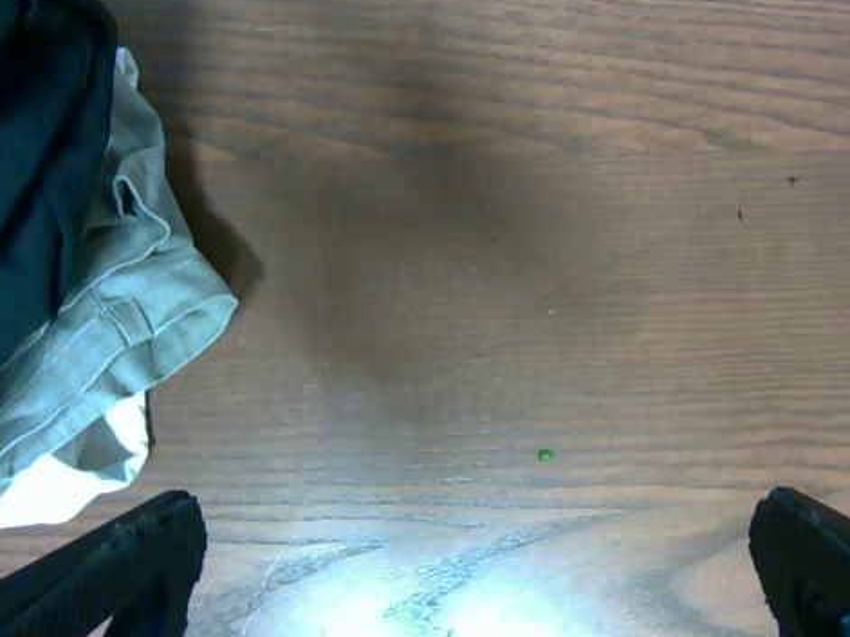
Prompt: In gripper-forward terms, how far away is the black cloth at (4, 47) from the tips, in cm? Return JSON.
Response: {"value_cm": 9.8}

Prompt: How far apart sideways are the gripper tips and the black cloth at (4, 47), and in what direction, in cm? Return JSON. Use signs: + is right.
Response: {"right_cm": -12.6}

